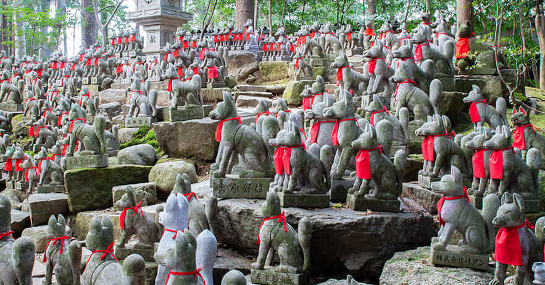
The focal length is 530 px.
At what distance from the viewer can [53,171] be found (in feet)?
27.2

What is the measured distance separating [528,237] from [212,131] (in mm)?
5587

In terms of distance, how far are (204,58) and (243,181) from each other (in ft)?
22.9

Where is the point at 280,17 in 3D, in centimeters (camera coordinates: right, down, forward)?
(35, -553, 2318)

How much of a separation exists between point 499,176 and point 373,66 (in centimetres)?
330

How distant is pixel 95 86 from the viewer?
14279 mm

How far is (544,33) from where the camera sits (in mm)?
11909

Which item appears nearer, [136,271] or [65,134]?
[136,271]

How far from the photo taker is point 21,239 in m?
3.95

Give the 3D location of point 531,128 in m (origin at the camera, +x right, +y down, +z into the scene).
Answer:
(3.14, -0.18, 6.33)

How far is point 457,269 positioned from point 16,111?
13.6 meters

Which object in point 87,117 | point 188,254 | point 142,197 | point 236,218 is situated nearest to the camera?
point 188,254

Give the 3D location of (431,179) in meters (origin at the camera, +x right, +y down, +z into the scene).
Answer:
(1.73, 0.40, 5.73)

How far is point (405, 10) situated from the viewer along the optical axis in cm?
2330

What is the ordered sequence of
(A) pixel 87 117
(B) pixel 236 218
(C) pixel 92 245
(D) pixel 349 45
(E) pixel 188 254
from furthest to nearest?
(D) pixel 349 45 → (A) pixel 87 117 → (B) pixel 236 218 → (C) pixel 92 245 → (E) pixel 188 254

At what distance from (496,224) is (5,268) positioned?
12.1 feet

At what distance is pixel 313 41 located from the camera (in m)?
12.4

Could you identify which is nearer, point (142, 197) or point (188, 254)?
point (188, 254)

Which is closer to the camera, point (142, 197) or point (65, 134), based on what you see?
point (142, 197)

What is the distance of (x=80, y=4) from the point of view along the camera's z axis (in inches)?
1123

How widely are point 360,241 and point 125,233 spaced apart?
2366 mm

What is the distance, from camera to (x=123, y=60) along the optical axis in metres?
16.1

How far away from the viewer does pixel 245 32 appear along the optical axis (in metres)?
16.0
